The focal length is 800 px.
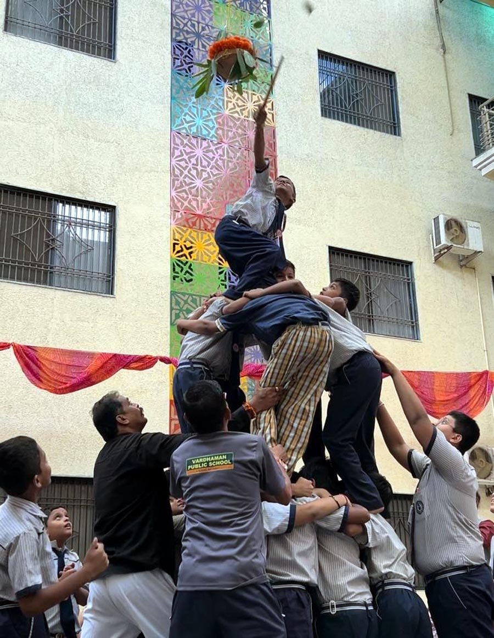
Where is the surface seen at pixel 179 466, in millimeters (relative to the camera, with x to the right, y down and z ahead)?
(-289, 630, 3387)

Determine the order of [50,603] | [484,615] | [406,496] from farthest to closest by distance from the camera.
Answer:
1. [406,496]
2. [484,615]
3. [50,603]

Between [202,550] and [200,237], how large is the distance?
8030mm

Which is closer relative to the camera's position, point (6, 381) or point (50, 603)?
point (50, 603)

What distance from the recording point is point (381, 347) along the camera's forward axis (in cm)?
1171

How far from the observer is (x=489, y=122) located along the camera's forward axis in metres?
13.2

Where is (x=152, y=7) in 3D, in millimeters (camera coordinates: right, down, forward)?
(-1396, -4602, 11734)

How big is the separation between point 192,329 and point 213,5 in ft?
29.3

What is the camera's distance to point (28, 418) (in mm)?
9305

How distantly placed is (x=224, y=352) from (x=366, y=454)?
102 cm

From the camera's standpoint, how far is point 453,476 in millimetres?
4258

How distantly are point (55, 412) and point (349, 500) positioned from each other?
601 centimetres

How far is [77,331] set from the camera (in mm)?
9891

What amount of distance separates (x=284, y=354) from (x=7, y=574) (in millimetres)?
1740

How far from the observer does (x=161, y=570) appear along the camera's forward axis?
3641 millimetres

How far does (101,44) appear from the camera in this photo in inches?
446

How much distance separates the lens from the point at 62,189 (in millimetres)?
10344

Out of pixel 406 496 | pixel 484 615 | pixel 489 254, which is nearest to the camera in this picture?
pixel 484 615

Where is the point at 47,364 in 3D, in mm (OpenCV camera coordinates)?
(-2165, 497, 8633)

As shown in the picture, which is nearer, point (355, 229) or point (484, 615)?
point (484, 615)

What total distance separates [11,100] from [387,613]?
8.60 m

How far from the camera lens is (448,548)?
4195 millimetres

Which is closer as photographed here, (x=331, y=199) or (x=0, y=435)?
(x=0, y=435)
